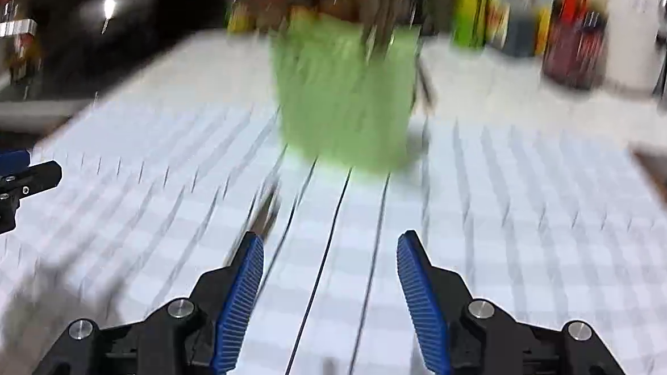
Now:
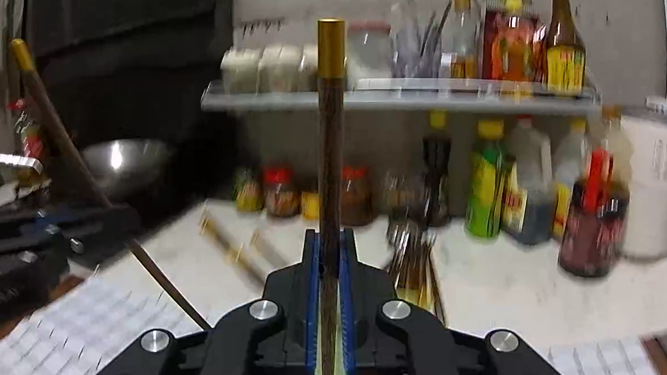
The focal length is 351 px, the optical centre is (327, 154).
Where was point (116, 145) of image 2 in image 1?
out of view
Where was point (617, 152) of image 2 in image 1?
out of view
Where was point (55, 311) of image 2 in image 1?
[56, 143]
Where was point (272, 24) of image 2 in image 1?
out of view
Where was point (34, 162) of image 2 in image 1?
[29, 25]
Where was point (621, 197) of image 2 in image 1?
[599, 16]
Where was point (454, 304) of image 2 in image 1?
[442, 91]
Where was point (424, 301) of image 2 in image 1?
[413, 86]
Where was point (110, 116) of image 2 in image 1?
out of view
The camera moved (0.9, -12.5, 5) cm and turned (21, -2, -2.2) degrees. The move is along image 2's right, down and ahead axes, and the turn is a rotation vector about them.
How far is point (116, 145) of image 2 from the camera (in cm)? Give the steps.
Match in image 1: out of view, so can't triangulate
Estimated depth: about 88.4 cm
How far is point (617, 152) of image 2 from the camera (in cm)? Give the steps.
Match in image 1: out of view, so can't triangulate
Estimated depth: about 42.0 cm
